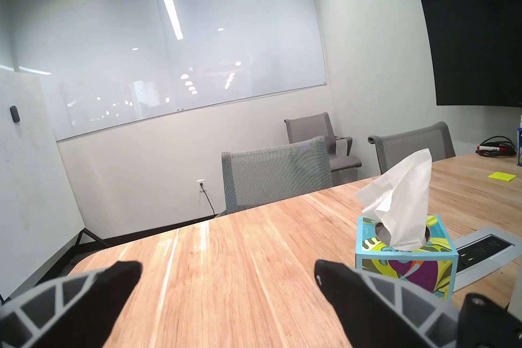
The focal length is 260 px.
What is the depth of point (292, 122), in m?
2.409
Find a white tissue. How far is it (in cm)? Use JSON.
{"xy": [400, 199], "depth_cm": 27.5}
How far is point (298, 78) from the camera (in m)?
2.411
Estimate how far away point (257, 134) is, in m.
2.504
